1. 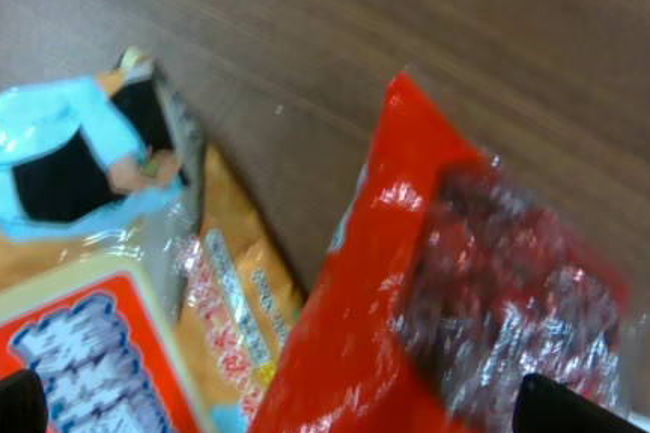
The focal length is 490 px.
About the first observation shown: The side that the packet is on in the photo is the left.
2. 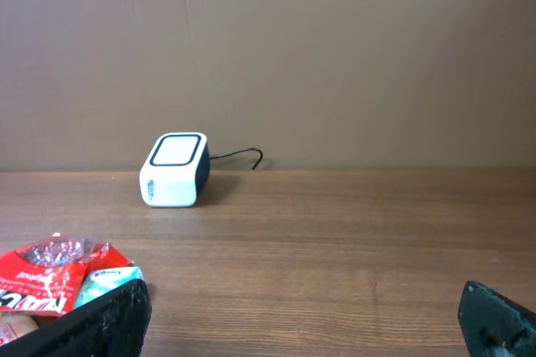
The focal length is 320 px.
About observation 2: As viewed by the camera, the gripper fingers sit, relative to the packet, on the right.
